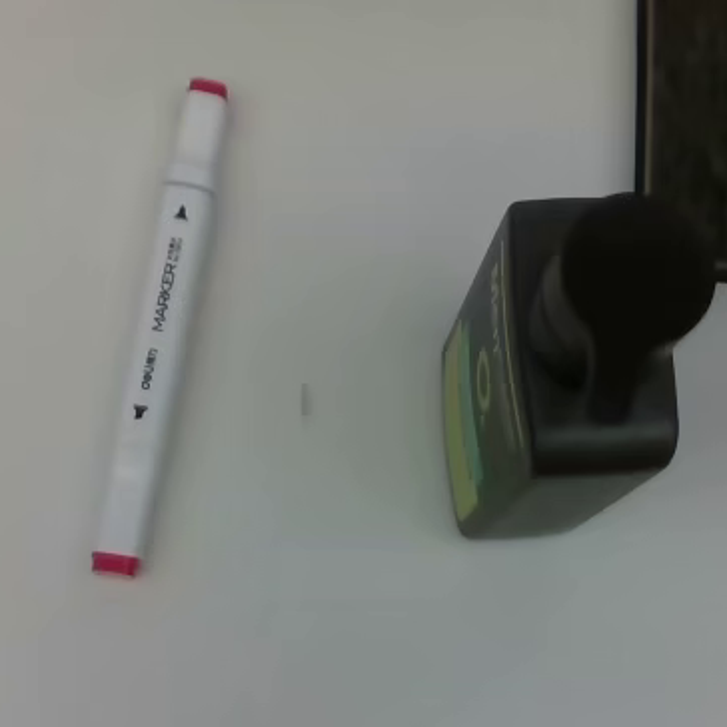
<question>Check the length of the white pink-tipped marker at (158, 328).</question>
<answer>roughly 15.0 centimeters</answer>
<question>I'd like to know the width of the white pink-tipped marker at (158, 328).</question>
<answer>roughly 1.5 centimeters</answer>
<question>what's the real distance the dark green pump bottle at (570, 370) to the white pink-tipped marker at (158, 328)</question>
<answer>roughly 14.6 centimeters</answer>
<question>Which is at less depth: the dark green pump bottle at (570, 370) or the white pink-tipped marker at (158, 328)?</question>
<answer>the dark green pump bottle</answer>
